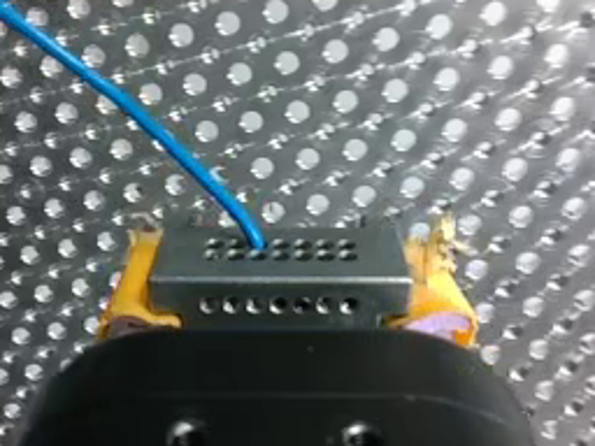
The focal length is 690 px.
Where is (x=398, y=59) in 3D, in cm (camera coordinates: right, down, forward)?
(3.9, -6.4, 27.2)

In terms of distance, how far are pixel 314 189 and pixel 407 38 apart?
0.072 meters

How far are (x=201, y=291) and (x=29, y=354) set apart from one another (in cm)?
26.4

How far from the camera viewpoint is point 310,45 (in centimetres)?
27.6

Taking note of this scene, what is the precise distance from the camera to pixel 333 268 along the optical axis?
118mm

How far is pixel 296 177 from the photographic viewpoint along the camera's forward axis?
29.4 centimetres

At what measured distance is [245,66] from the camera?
0.282 meters

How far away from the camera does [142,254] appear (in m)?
0.130

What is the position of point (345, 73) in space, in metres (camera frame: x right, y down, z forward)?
(0.019, -0.060, 0.277)

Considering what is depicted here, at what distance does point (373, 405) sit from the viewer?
7.8cm

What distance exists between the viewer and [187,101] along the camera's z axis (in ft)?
0.955

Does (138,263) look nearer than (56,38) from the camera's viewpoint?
Yes

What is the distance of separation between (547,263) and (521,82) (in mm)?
75

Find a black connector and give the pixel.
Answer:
(280, 270)

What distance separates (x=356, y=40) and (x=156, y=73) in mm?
84

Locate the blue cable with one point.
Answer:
(77, 68)

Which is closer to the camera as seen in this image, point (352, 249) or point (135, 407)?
point (135, 407)

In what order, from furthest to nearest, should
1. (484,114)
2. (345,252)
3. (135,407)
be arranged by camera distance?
(484,114)
(345,252)
(135,407)

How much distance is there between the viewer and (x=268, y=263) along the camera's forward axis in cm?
11.9
